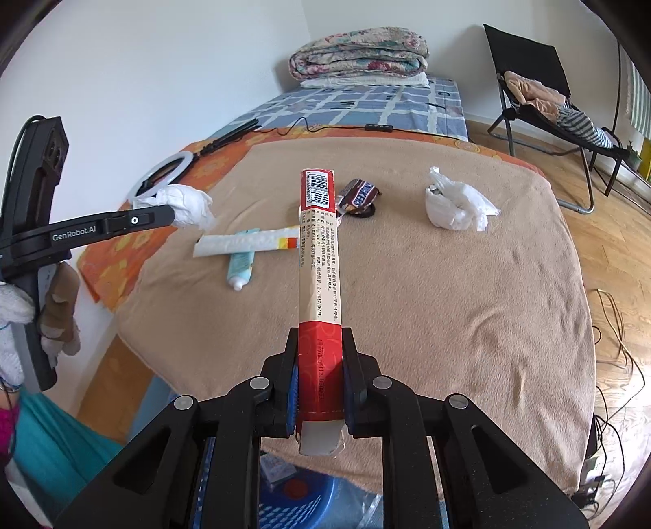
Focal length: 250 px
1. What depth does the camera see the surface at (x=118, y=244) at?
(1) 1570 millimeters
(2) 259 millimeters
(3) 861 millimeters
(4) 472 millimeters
4
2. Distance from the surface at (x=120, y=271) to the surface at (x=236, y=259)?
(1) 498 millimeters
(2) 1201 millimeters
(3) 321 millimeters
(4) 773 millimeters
3
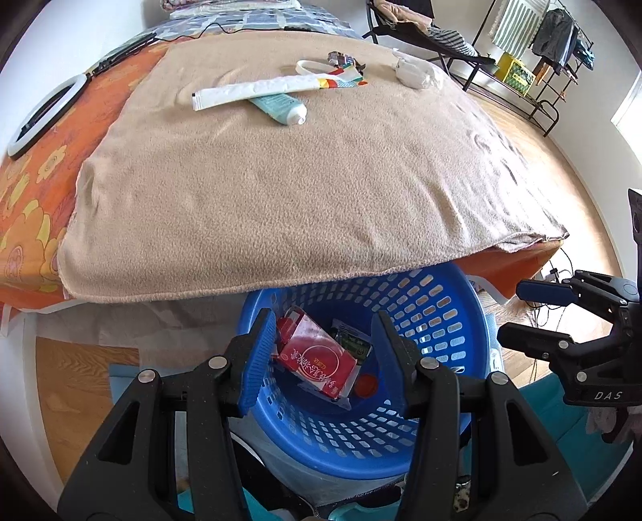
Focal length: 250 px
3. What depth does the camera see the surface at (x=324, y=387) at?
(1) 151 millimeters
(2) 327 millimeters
2
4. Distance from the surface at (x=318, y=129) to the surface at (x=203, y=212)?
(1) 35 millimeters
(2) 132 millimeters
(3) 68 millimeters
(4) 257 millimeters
2
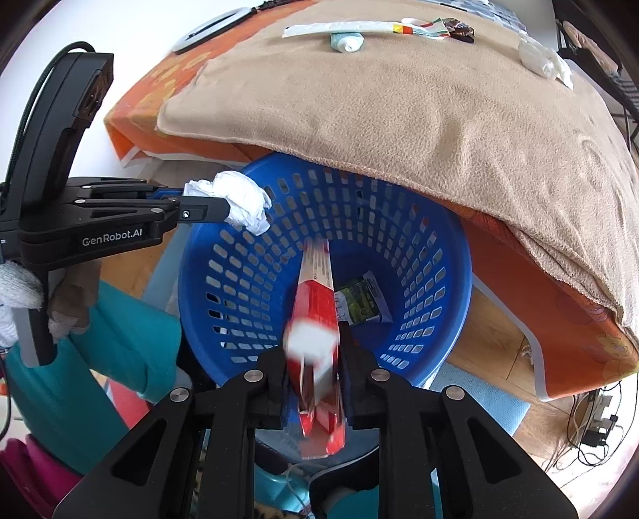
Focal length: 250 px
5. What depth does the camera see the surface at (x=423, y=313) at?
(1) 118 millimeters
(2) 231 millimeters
2
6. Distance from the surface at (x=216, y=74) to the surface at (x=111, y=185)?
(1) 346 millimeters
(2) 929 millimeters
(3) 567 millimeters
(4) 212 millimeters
4
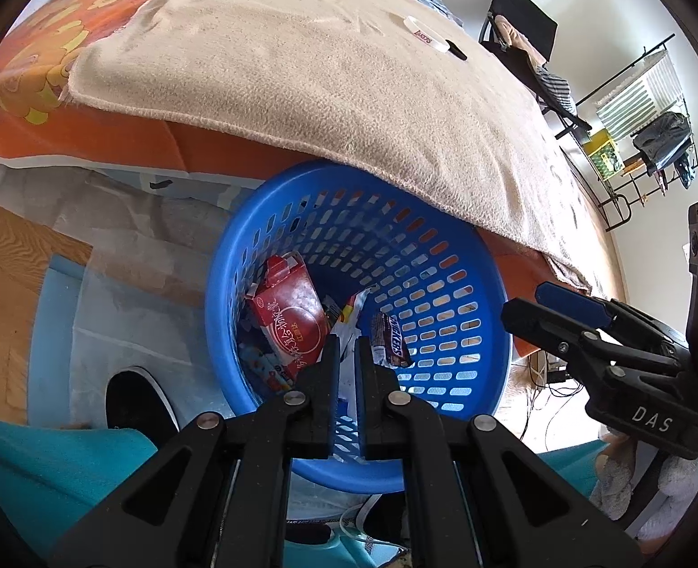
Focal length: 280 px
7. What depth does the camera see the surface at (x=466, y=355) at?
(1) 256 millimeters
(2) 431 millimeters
1
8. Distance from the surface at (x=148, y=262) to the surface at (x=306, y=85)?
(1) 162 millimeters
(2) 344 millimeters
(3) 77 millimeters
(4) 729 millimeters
2
